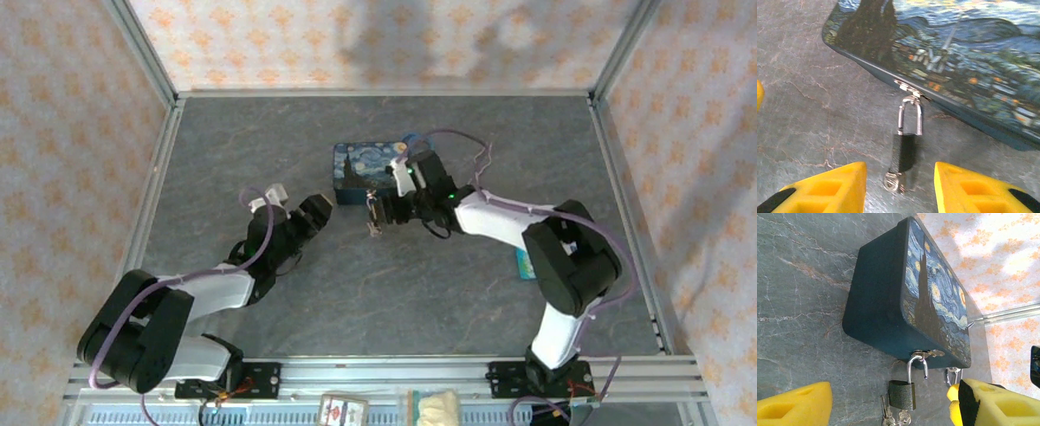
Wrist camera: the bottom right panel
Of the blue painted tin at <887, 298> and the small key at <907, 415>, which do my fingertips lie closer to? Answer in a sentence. It's the blue painted tin that's closer.
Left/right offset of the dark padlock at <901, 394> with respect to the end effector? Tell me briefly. Looks like 0.6 cm right.
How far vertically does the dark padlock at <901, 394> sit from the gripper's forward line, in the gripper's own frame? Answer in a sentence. Move 9.4 cm down.
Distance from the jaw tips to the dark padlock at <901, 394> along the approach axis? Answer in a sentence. It's 8.4 cm.
